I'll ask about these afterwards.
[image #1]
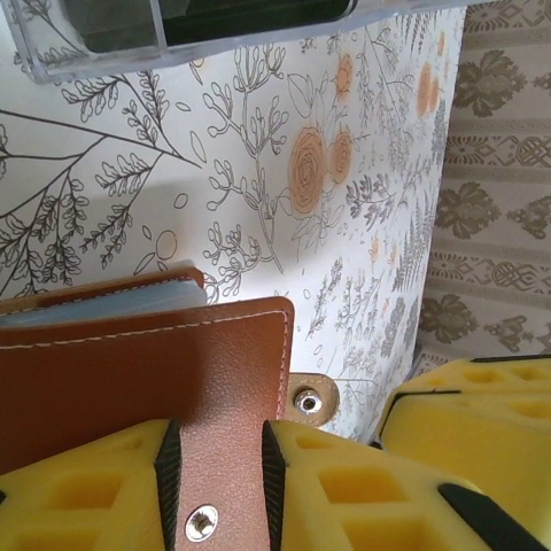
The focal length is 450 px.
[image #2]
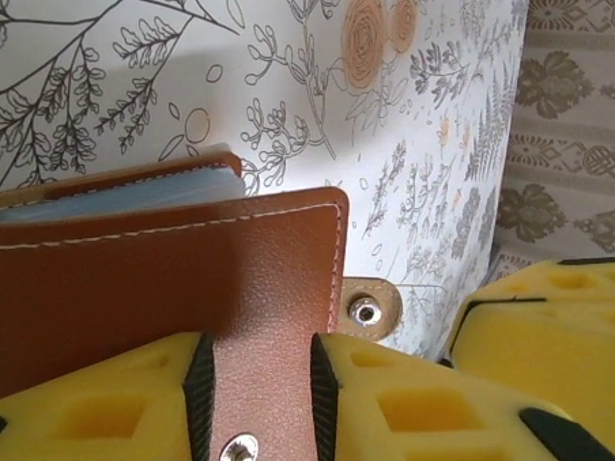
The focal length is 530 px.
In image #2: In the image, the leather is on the left.
